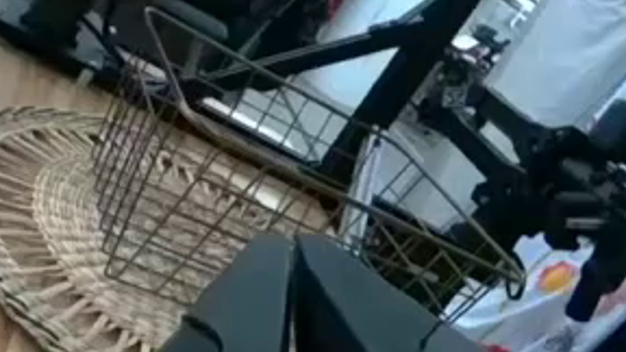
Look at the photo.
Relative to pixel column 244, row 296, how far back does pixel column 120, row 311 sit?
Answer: 33.8 centimeters
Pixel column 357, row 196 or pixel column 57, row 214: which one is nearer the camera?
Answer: Pixel column 57, row 214
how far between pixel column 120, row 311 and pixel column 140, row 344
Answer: 2.6 centimeters
